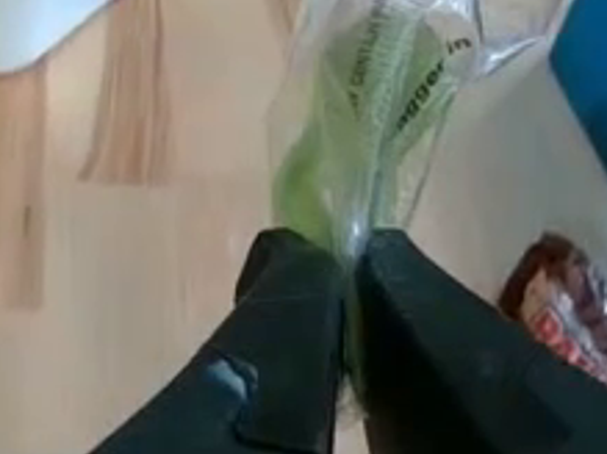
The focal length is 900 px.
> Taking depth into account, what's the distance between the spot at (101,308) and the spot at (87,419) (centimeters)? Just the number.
3.4
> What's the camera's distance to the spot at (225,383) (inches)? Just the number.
2.8
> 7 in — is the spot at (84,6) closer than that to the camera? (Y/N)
N.
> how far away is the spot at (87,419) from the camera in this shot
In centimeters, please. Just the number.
24.3
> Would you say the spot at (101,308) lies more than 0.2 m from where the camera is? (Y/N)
Y.
